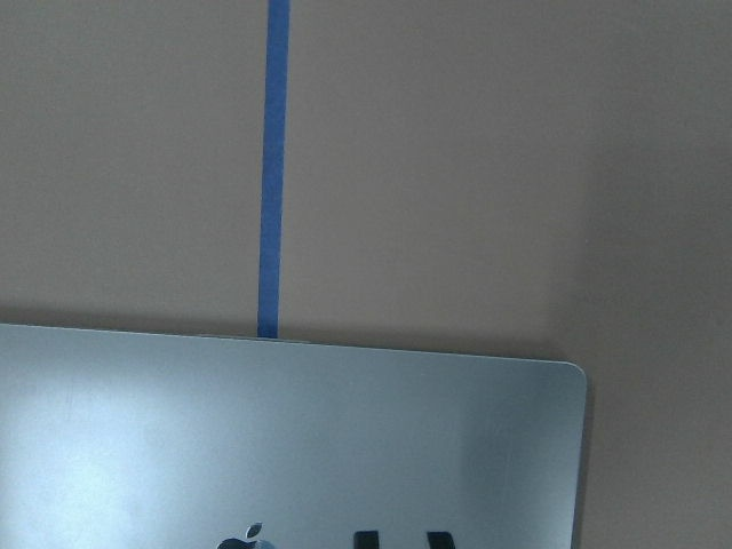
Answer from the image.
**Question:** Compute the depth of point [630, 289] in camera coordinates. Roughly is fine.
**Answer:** 24 cm

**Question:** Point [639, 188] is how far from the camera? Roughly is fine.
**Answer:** 23 cm

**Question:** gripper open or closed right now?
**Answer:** Looks open, with a gap between the two dark tips.

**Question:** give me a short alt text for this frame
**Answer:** Silver Apple laptop on a grey-brown surface with a line of blue tape leading to its edge.

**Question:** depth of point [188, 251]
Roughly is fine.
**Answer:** 25 cm

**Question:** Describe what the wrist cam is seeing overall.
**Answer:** A silver laptop with an Apple logo lies closed on a plain grey-brown surface, filling the lower left of the view. A strip of blue tape runs from the top of the frame down to the laptop's edge. Two dark gripper tips poke in at the bottom, over the lid.

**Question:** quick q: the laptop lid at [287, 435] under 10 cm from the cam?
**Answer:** no

